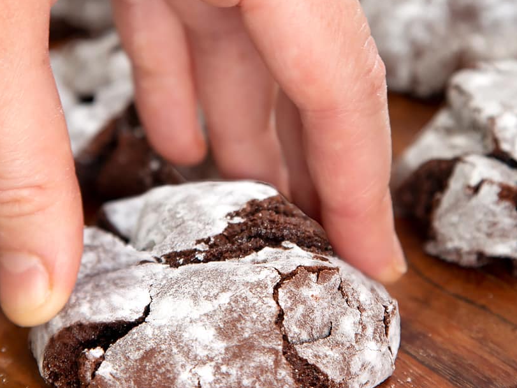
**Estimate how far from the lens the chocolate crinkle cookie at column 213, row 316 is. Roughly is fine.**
13 inches

